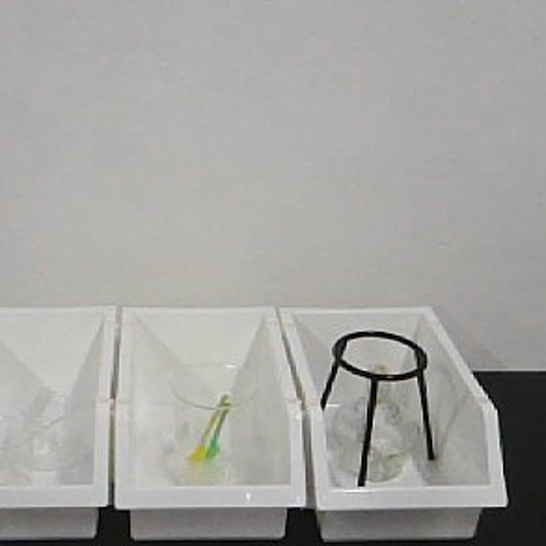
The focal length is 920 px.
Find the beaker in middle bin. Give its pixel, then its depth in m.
(204, 410), 0.937 m
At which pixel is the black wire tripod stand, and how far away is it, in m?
(360, 334), 0.915 m
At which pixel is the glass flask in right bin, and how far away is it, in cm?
(394, 451), 85.0 cm
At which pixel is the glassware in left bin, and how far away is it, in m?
(12, 448), 0.876 m
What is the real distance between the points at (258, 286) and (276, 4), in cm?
28.8
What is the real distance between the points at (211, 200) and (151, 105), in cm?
11.5
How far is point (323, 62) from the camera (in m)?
0.88
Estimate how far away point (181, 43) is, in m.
0.87
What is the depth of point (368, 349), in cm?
92.2
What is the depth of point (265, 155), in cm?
91.8
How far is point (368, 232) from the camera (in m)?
0.95
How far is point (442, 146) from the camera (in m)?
0.92
